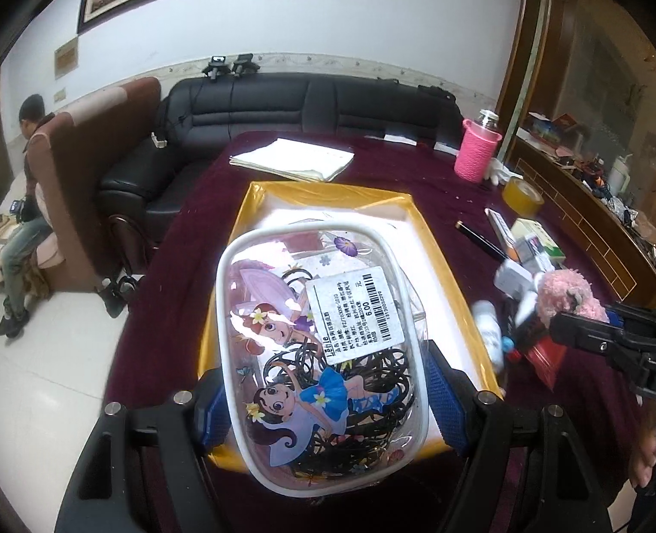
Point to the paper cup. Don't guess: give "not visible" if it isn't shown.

not visible

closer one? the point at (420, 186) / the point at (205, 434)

The point at (205, 434)

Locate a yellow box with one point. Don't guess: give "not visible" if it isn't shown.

(430, 242)

